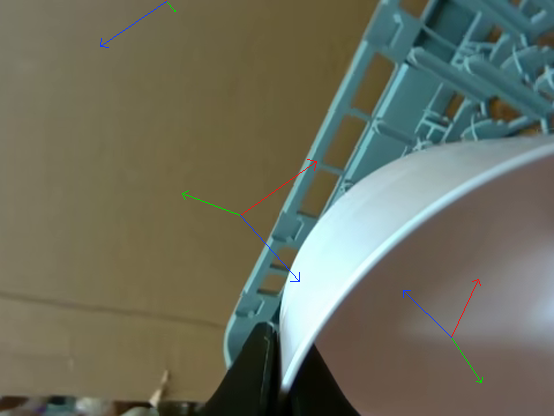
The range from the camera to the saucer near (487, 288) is one hundred forty-three millimetres.
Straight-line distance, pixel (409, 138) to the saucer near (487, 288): two hundred six millimetres.
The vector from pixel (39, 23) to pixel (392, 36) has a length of two hundred ninety-three millimetres.
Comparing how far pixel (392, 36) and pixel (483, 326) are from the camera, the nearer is pixel (483, 326).
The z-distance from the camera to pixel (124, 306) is four hundred forty-nine millimetres.
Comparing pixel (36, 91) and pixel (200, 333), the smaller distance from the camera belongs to pixel (36, 91).
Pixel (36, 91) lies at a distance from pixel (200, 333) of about three hundred thirty-seven millimetres.
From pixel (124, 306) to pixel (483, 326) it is four hundred eight millimetres.
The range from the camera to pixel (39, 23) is three hundred thirteen millimetres.
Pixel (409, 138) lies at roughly three hundred twenty-four millimetres from the camera.
